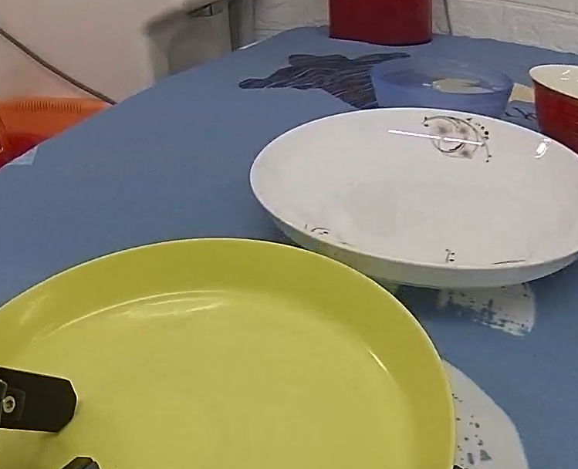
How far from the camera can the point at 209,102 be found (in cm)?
50.0

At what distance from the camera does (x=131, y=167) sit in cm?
38.5

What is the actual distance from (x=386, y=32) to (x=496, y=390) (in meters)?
0.593

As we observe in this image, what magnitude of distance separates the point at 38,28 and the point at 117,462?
0.782 m

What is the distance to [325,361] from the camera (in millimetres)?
175

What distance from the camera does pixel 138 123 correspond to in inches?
18.33

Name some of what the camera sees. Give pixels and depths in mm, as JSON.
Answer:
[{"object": "white floral plate", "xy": [427, 194], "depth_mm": 318}, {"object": "yellow plate", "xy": [234, 379], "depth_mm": 174}]

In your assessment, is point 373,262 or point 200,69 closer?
point 373,262

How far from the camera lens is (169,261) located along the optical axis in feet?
0.677

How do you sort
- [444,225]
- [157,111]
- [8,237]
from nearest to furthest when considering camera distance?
[444,225]
[8,237]
[157,111]

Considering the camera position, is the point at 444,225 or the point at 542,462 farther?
the point at 444,225

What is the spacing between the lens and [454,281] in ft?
0.700

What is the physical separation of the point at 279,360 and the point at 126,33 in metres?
0.651

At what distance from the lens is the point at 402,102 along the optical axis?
0.371m

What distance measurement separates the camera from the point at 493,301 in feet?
0.780

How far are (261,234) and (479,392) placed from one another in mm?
142

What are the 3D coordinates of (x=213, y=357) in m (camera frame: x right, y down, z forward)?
(-0.024, 0.039, 0.182)

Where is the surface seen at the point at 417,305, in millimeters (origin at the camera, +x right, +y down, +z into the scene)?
(54, 29, 238)
